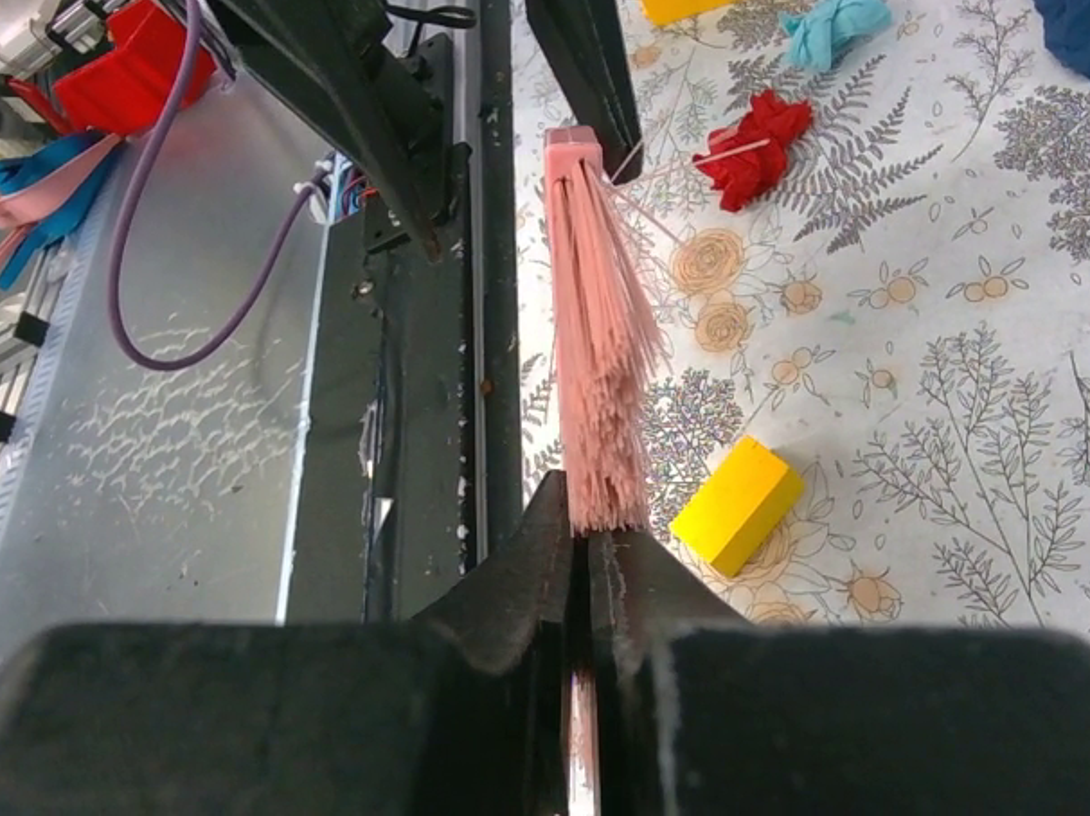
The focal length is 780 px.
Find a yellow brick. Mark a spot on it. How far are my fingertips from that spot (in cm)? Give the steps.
Where the fingertips would meet: at (584, 489), depth ≈ 14.9 cm
Yellow brick: at (747, 496), depth ≈ 30.6 cm
Forward = object depth − fingertip depth = 30.6 − 14.9 = 15.7 cm
Right of the fingertips ≈ 6.3 cm
Down from the fingertips ≈ 2.2 cm
Total distance = √(forward² + right² + down²) = √(15.7² + 6.3² + 2.2²) = 17.1 cm
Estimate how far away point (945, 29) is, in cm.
38.7
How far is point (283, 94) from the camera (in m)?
0.183
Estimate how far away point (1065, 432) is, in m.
0.283
